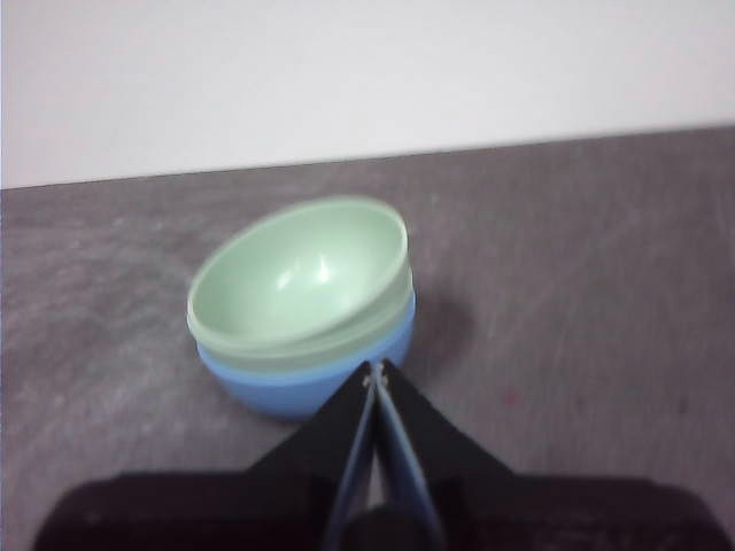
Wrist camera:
**depth of the point at (672,171) relative to the blue ribbed bowl at pixel (301,387), how much more
I need it in centimetres. Answer n/a if you can't see it.**
28 centimetres

**Which one is deeper in the image, the point at (195,457) or the point at (422,199)?**
the point at (422,199)

